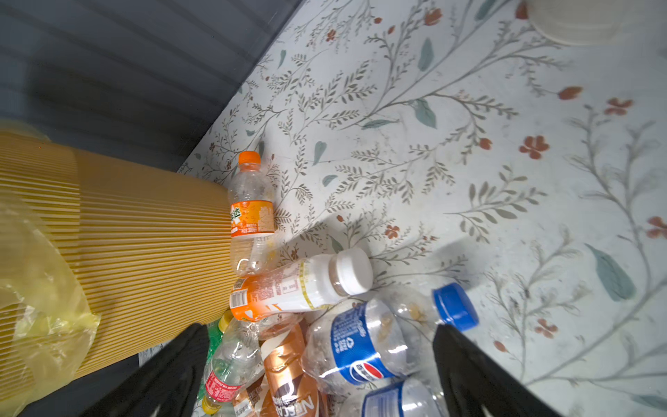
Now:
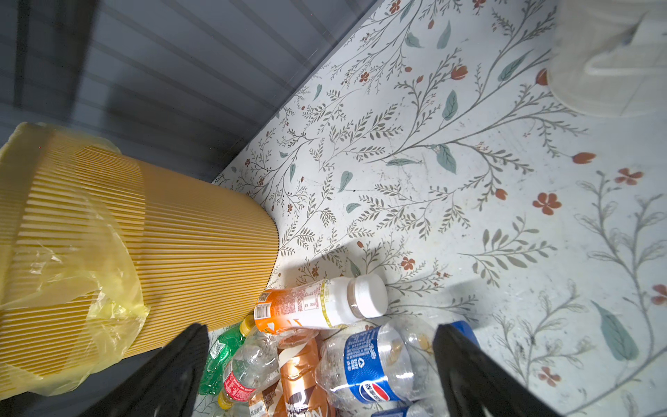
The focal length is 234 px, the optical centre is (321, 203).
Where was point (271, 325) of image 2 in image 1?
[249, 313]
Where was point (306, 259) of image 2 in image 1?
[283, 242]
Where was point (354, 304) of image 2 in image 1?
[337, 282]
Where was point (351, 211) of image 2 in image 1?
[328, 184]
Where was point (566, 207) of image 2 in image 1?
[554, 149]
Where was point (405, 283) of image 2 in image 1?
[391, 252]
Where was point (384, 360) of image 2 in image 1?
[374, 336]
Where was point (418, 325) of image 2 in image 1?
[407, 294]
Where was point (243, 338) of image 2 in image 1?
[222, 335]
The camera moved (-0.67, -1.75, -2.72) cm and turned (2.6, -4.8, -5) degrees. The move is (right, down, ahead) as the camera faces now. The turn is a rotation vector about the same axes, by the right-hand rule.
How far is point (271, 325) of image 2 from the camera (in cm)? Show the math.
In image 1: (249, 313)
Lens distortion: small, but non-square pixels can throw off triangulation
Estimated depth ≈ 30.9 cm
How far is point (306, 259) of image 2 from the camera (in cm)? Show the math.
In image 1: (283, 242)
Lens distortion: small
Without the rotation = (283, 242) rotated by (-2.6, 4.8, 5) degrees = (299, 250)
Shift in y = 250 - 259 = -9 px, too small to triangulate
Estimated depth ≈ 35.9 cm
